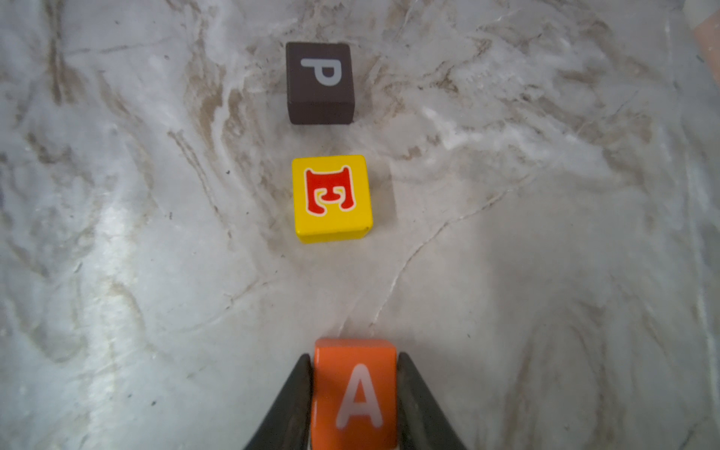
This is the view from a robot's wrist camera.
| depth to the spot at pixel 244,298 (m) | 0.100 |
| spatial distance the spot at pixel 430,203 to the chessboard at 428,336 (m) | no chessboard in view |
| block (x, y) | 354,393 |
